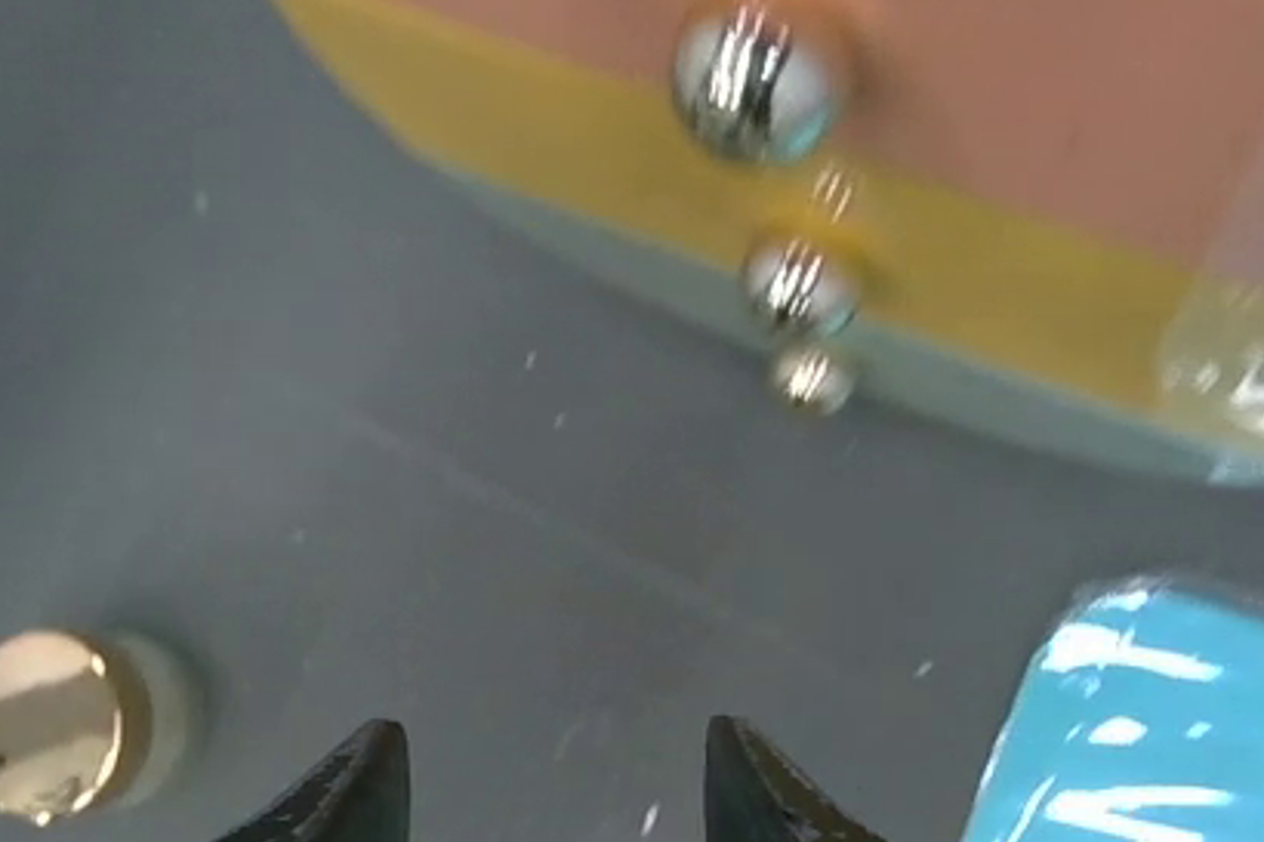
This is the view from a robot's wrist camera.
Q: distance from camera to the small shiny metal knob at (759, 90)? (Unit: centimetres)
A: Approximately 14.4 cm.
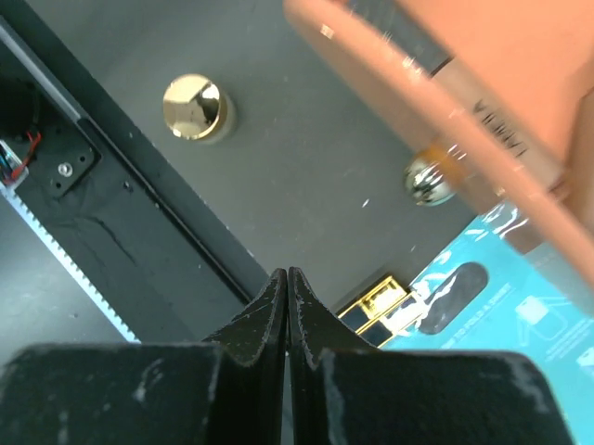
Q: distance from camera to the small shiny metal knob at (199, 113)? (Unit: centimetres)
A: Approximately 31.6 cm.
